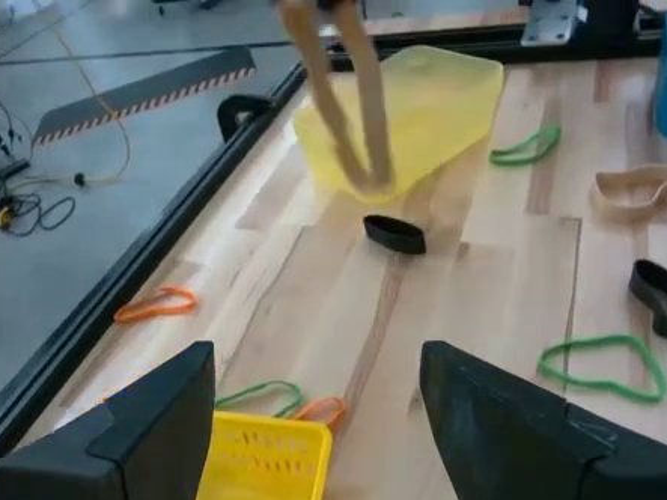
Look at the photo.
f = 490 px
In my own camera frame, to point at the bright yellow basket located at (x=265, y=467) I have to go down.
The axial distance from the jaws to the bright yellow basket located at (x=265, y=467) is fifteen centimetres.
